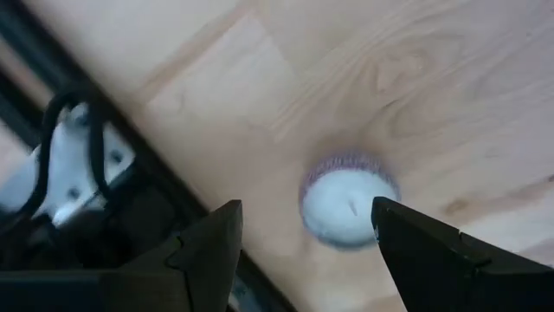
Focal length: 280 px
Give me the range from the camera to the white tealight candle at (x=348, y=204). No need to be exact. ~7 inches
I'd like the distance from the camera to the spot at pixel (x=46, y=158). No need to be exact. ~9 inches
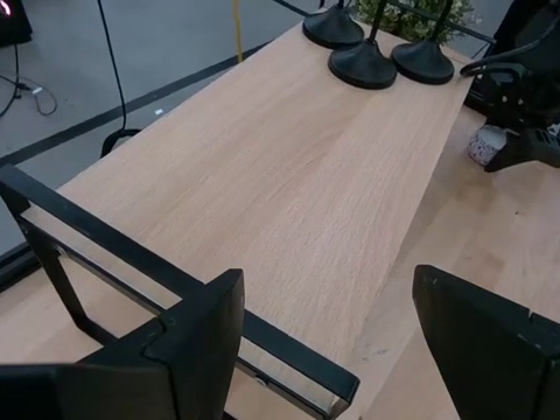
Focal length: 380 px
Give me the range from the camera to the patterned tin at (x=487, y=145). No need to be exact. ~21 inches
I'd like the distance from the camera to the spot at pixel (x=330, y=170). No need to be exact. ~11 inches
